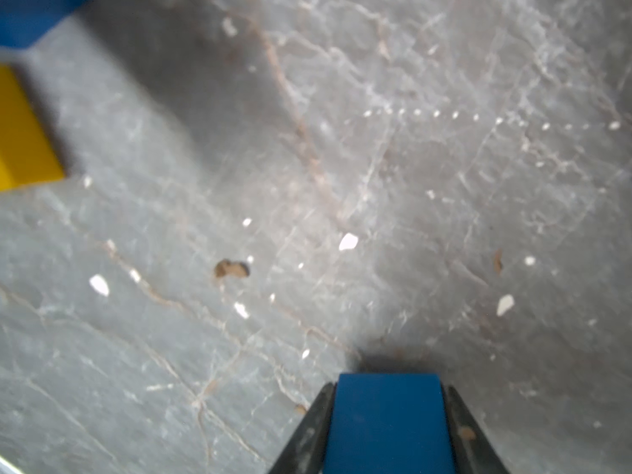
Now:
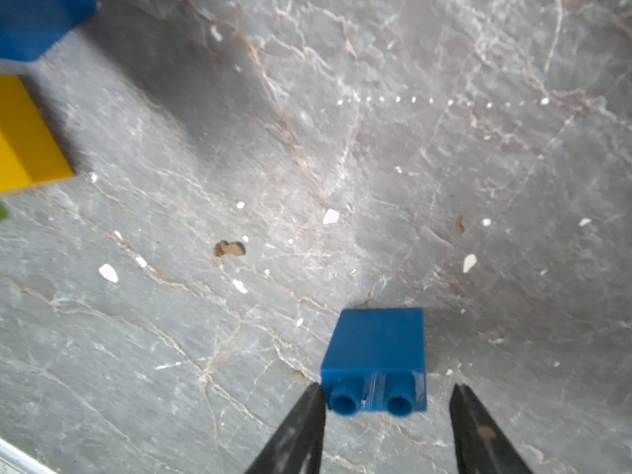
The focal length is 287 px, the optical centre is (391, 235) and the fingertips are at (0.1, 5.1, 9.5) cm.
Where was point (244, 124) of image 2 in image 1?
[256, 132]
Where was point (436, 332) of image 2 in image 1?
[459, 377]
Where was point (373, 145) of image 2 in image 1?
[403, 164]
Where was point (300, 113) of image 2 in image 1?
[321, 123]
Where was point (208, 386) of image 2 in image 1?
[201, 413]
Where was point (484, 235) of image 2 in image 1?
[525, 275]
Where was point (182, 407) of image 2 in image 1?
[172, 432]
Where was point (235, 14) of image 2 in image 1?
[252, 5]
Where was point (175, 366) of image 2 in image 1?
[167, 388]
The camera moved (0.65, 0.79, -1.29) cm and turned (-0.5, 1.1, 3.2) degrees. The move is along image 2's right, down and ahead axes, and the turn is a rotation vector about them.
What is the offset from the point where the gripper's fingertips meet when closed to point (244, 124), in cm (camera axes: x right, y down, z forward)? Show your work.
Same point in image 1: (256, 132)
Lens distortion: small, but non-square pixels can throw off triangulation
Estimated depth ≈ 9.2 cm
Right of the camera ≈ -4.7 cm
Down from the camera ≈ -3.3 cm
Offset = (right, down, depth) − fingertips = (-4.7, -3.3, 9.2) − (0.1, 5.1, 9.5) = (-4.8, -8.4, -0.3) cm
Between the fingers? no
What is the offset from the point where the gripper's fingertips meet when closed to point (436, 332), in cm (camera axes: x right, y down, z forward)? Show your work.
Same point in image 1: (459, 377)
Lens distortion: small
Without the rotation = (459, 377) rotated by (0.5, -1.1, -3.2) degrees = (461, 369)
Disparity in y = 369 − 332 = 37 px
Pixels from centre = 369 − 235 = 134 px
Depth = (focal length × move down − pixels from centre × move ahead) / disparity = (287 × 0.79 − 134 × (-1.29)) / 37 = (226.73 − (-172.86)) / 37 = 399.59 / 37 = 10.8 cm
Right of the camera ≈ 1.7 cm
Down from the camera ≈ 3.4 cm
Offset = (right, down, depth) − fingertips = (1.7, 3.4, 10.8) − (0.1, 5.1, 9.5) = (1.6, -1.7, 1.3) cm
Between the fingers? no
